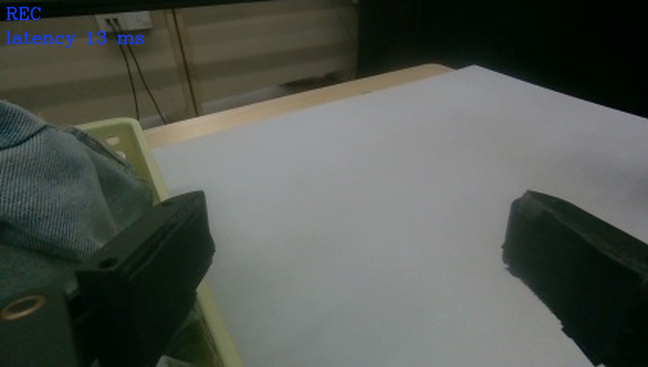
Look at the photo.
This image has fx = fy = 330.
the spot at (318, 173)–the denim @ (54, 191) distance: 25.2 cm.
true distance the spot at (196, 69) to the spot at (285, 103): 107.2 cm.
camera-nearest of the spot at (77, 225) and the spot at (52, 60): The spot at (77, 225).
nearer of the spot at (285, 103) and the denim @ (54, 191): The denim @ (54, 191).
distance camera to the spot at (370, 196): 33.3 cm.
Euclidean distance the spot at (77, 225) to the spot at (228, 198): 19.2 cm.
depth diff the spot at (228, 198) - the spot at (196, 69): -111.2 cm.
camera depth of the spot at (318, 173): 36.2 cm.
